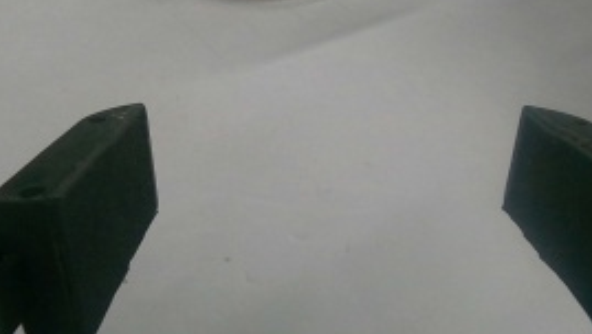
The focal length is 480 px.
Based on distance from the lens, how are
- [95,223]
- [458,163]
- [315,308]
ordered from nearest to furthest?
[95,223] → [315,308] → [458,163]

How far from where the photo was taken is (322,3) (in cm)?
28.9

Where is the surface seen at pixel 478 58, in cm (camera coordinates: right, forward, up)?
(10.3, 26.6, 6.1)

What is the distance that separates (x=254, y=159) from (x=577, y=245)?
13.5cm

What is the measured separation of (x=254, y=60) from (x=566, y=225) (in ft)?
0.605

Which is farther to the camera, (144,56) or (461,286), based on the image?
(144,56)

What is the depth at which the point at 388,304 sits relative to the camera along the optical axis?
0.529ft

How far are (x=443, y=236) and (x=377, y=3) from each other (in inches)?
6.76

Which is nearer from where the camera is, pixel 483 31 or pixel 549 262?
pixel 549 262

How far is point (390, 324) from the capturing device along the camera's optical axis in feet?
0.514

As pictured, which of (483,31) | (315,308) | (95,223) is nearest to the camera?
(95,223)

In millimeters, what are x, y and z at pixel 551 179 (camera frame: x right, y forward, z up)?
(49, 90, -2)

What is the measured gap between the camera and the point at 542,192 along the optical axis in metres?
0.093

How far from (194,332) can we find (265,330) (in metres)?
0.022

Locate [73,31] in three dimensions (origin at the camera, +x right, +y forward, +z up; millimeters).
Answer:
(-114, 246, 69)

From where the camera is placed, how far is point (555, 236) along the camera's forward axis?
0.090 metres

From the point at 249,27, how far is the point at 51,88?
105 millimetres

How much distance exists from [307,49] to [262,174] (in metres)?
0.092

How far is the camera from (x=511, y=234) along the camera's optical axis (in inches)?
7.30

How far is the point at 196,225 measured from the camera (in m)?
0.176

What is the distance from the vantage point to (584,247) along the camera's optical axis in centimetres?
8.3

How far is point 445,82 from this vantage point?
0.247 m

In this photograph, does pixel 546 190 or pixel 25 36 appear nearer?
pixel 546 190
